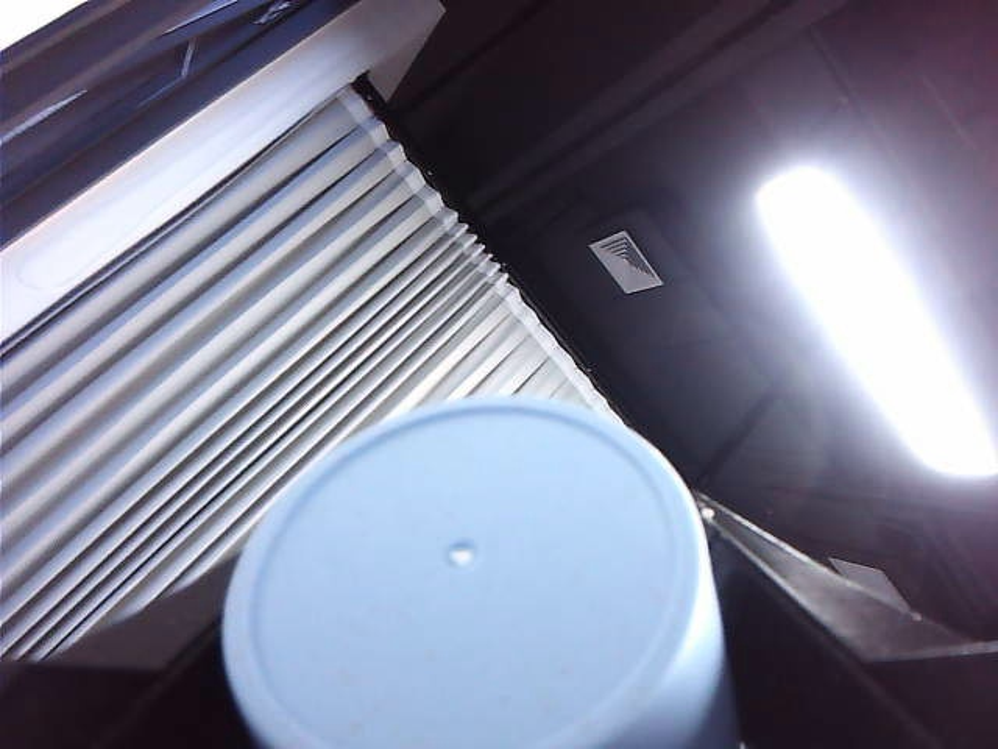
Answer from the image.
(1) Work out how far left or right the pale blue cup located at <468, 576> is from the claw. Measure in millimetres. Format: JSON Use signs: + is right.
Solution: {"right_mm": -5}
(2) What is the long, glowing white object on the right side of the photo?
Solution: It is a ceiling light.
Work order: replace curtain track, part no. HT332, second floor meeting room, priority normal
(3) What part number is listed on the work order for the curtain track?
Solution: HT332
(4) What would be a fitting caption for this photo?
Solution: A tilted view looking up past a round plastic object toward a dark ceiling and pleated curtains.
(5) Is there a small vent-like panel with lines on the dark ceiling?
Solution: Yes, a pale panel with dark lines is on the ceiling.
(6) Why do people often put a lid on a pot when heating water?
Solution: A lid traps heat and steam, so the water boils faster.
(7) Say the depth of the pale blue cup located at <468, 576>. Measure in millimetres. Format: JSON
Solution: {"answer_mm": 85}
